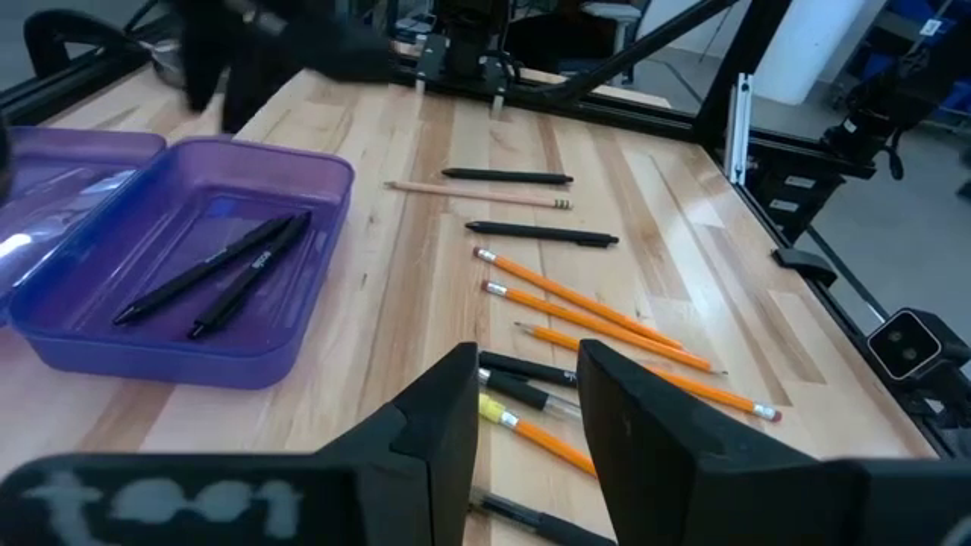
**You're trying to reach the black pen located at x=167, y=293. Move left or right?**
Left.

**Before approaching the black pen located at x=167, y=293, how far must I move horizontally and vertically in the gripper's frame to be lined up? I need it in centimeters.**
Left 20.6 cm and down 5.4 cm.

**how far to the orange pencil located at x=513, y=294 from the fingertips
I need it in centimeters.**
~26.1 cm.

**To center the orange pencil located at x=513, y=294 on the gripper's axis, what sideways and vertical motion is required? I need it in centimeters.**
Right 0.7 cm and down 8.3 cm.

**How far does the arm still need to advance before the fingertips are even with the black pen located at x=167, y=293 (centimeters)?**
~17.8 cm.

